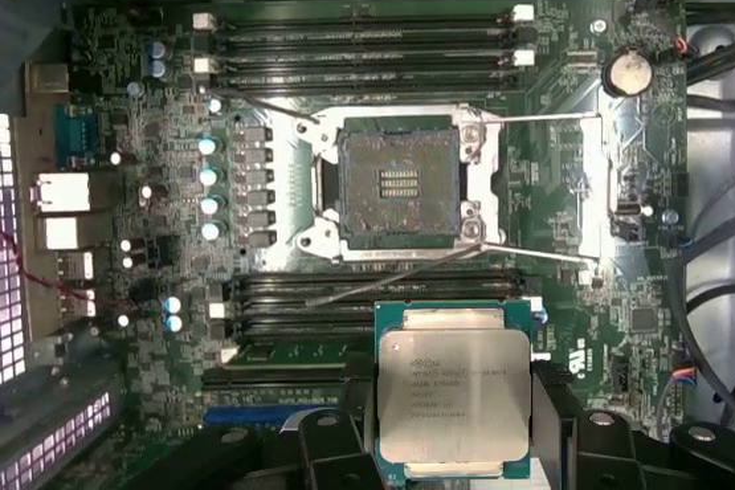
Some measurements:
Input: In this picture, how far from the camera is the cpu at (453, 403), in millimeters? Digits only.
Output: 143
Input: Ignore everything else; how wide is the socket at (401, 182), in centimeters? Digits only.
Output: 8.7
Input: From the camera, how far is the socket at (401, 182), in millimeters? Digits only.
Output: 259
